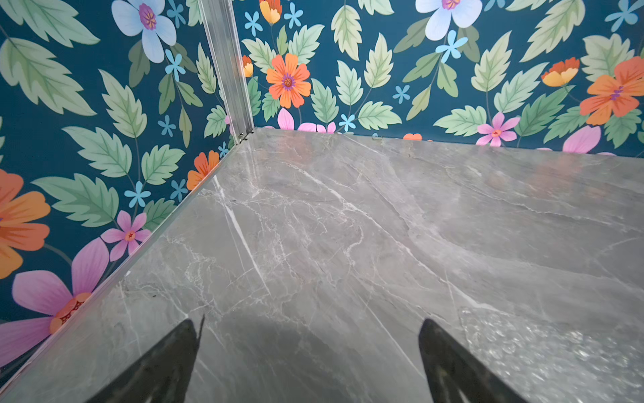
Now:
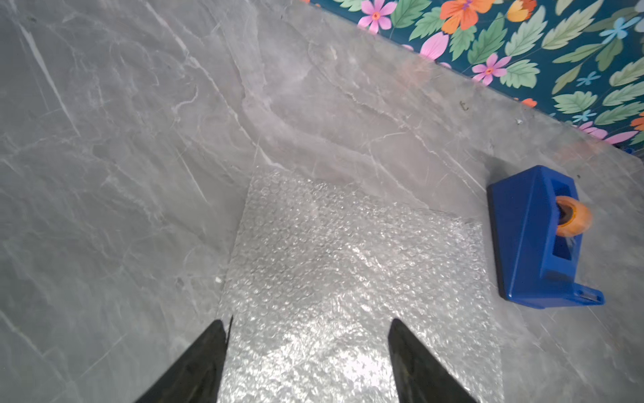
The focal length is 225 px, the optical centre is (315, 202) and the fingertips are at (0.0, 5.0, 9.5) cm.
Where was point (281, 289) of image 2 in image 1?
out of view
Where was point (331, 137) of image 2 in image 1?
[535, 259]
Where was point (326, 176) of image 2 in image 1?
[570, 318]
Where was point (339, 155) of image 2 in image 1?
[564, 282]
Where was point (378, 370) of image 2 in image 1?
out of view
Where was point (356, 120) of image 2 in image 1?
[551, 232]
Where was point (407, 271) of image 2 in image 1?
out of view
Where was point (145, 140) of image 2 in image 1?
[328, 290]
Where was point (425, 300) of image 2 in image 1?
out of view
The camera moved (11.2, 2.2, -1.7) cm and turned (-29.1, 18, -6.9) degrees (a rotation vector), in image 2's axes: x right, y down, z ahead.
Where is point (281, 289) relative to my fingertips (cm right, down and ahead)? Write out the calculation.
In image 1: out of view, so can't triangulate
Depth ≈ 20.9 cm
Right of the camera ≈ -3.1 cm
Down from the camera ≈ 7.6 cm
From the fingertips = (right, down, depth) − fingertips = (-3.1, 7.6, 20.9) − (0.0, 5.0, 9.5) = (-3.1, 2.6, 11.4) cm
Between the fingers? no
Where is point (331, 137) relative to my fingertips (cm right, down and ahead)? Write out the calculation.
In image 1: (535, 259)
Lens distortion: small
Corrected for the turn = (535, 259) rotated by (29.1, -18, 6.9) degrees = (424, 159)
Shift in x = 424 − 331 = 93 px
Pixels from centre = 424 − 315 = 109 px
Depth = (focal length × move right − pixels from centre × move ahead) ÷ shift = (225 × 11.2 − 109 × (-1.7)) ÷ 93 = (2520 − (-185.3)) ÷ 93 = 2705.3 ÷ 93 = 29.1 cm
Right of the camera ≈ 2.2 cm
Down from the camera ≈ -7.8 cm
From the fingertips = (right, down, depth) − fingertips = (2.2, -7.8, 29.1) − (0.0, 5.0, 9.5) = (2.2, -12.8, 19.6) cm
Between the fingers? no
